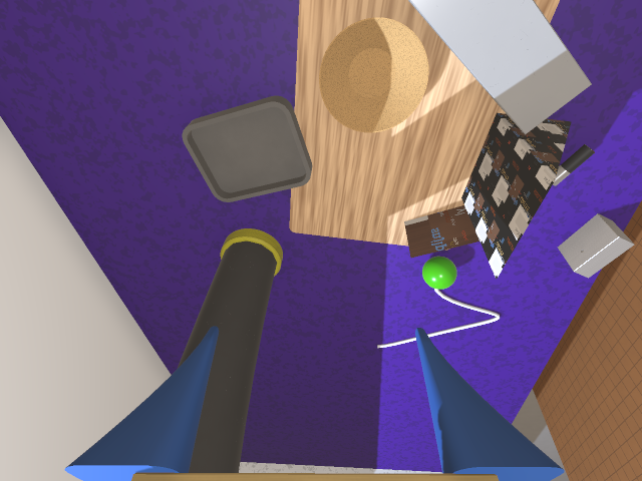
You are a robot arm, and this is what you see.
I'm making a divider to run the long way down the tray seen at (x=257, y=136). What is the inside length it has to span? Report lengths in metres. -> 0.120
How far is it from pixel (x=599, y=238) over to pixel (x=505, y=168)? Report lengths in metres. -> 0.197
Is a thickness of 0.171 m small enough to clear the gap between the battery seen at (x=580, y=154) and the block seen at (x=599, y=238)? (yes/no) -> no
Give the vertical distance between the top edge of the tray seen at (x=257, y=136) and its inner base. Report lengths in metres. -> 0.014
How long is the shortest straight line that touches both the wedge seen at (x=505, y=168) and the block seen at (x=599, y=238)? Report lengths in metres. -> 0.089
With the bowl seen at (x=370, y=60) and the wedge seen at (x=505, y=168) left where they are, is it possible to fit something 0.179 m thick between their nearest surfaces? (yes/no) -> no
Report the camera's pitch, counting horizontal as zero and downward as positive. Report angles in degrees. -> 50
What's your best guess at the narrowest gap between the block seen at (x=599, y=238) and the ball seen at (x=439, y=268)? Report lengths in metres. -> 0.137
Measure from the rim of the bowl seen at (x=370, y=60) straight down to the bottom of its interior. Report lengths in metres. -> 0.023
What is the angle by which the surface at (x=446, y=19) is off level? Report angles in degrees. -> 0
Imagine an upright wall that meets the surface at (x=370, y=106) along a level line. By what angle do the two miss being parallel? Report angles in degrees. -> 51
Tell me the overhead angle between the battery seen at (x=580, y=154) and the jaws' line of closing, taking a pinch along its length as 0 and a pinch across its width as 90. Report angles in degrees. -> 62
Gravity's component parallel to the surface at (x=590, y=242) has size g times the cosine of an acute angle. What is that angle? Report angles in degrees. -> 0
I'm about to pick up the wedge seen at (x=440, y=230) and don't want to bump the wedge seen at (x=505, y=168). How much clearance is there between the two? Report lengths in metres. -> 0.005
